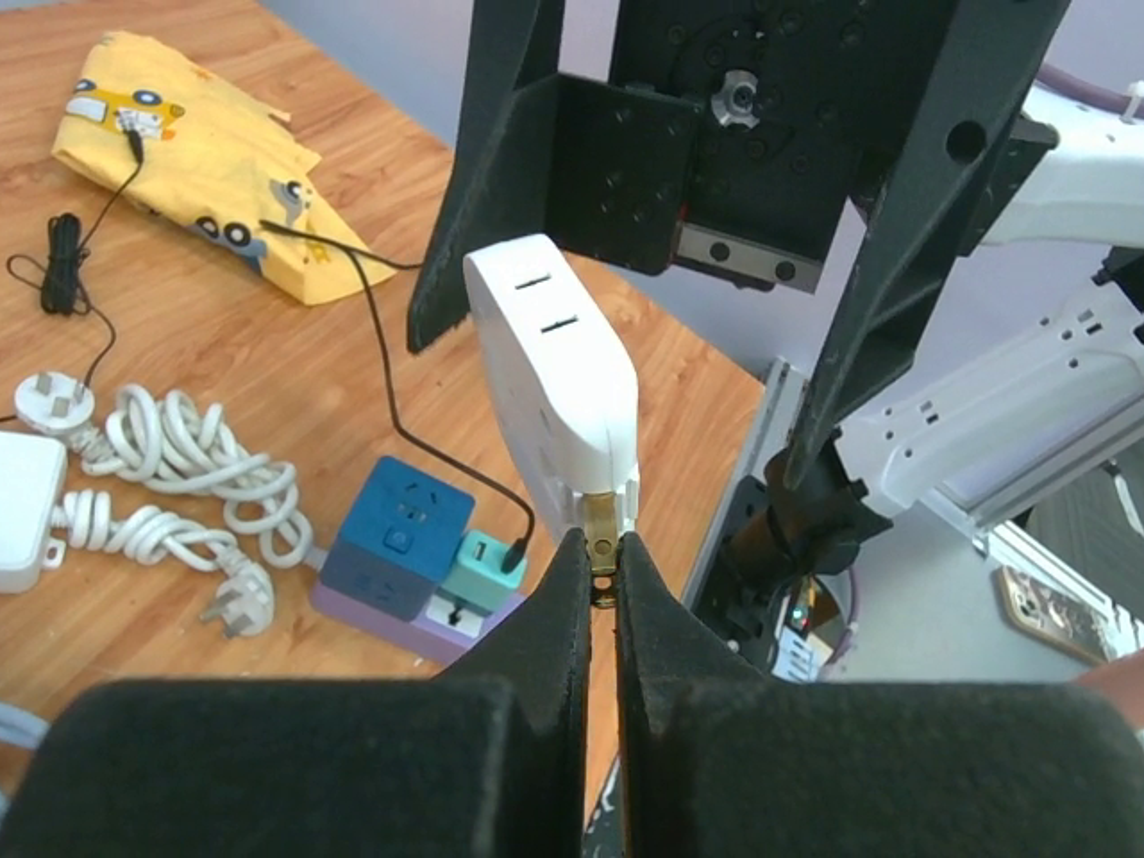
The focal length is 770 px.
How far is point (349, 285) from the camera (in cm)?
61.4
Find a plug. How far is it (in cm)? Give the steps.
Location: (56, 401)
Edge pixels: (44, 433), (64, 373)
Size in the image = √((64 − 44)² + (433 − 373)²) = 63 px
Physical size ≈ 3.4 cm
Depth = focal length × physical size ÷ size in the image = 770 × 3.4 ÷ 63 = 41.6 cm
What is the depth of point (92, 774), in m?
0.032
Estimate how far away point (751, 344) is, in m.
0.877
